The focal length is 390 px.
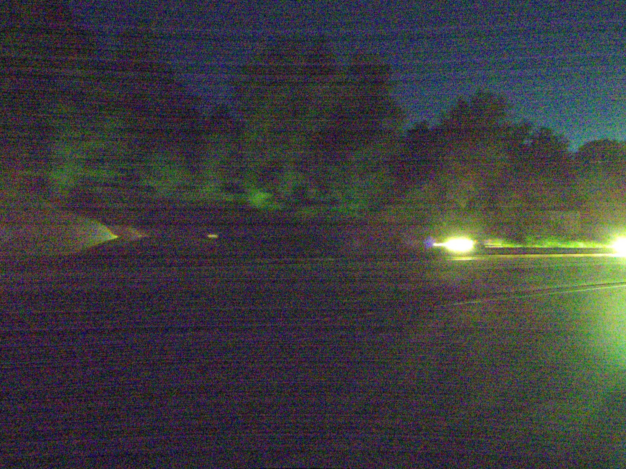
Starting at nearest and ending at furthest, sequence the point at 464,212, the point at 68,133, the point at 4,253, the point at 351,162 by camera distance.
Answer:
the point at 4,253
the point at 68,133
the point at 351,162
the point at 464,212

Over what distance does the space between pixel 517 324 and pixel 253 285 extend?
4928 millimetres

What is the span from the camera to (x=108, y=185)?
2626cm

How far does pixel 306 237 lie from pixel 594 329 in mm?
5565

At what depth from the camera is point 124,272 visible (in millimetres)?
6311

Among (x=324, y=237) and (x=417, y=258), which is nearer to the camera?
(x=324, y=237)

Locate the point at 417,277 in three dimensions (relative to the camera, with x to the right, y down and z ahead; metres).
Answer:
(2.90, 1.16, 10.80)

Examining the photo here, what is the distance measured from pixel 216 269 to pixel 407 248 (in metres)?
5.86

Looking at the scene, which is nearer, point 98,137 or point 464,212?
point 98,137

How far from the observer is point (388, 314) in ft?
25.1

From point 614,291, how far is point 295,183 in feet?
70.8

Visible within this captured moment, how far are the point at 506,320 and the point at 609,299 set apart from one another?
17.4ft

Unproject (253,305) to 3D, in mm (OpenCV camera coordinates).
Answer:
(-1148, 1315, 7368)

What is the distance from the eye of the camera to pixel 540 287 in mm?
12477

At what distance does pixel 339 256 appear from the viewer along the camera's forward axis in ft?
29.5

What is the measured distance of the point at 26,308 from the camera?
546 centimetres

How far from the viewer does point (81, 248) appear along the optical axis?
7.14 m

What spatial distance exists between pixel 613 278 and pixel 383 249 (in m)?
11.6

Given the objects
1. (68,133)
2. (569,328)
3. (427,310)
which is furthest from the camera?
(68,133)

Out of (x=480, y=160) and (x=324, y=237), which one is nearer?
(x=324, y=237)

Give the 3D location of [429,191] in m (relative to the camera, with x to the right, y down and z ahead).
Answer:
(10.87, -3.86, 36.62)

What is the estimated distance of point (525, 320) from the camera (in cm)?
752

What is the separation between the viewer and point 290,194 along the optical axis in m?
30.6
